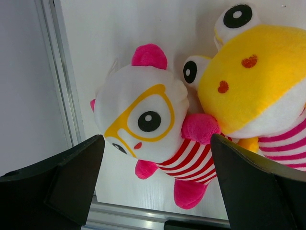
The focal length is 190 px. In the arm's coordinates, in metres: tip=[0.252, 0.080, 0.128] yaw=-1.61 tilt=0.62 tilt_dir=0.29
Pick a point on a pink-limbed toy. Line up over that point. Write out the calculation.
Pink-limbed toy: at (143, 115)
Where the gripper would land: (163, 127)
Error right in the picture ≈ -0.018 m
Error up in the picture ≈ 0.011 m
Picture right, in the arm's axes = (cos(yaw), sin(yaw)) = (cos(-1.61), sin(-1.61)) = (-0.039, -0.999)
Picture up, in the arm's axes = (-sin(yaw), cos(yaw)) = (0.999, -0.039)
Move = error right × picture right + error up × picture up = -0.018 × (-0.039, -0.999) + 0.011 × (0.999, -0.039) = (0.012, 0.018) m
New position = tip + move = (0.252, 0.080) + (0.012, 0.018) = (0.264, 0.098) m
Length of the move = √(0.012² + 0.018²) = 0.022 m
Already lined up (within 0.02 m)? 0.022 ≥ 0.02, so no
